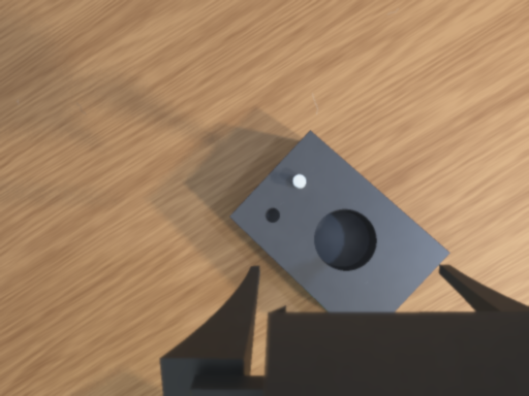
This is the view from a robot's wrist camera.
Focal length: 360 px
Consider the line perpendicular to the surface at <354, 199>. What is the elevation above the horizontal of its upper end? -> roughly 90°
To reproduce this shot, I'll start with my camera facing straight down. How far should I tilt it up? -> roughly 8°
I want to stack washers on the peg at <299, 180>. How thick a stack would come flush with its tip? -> roughly 0.007 m
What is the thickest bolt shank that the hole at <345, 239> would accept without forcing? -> roughly 0.040 m
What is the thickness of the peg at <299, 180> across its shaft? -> roughly 0.008 m
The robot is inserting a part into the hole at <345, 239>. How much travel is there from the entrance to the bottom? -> roughly 0.027 m
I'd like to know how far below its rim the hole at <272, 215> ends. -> roughly 0.011 m
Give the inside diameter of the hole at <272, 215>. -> roughly 0.010 m
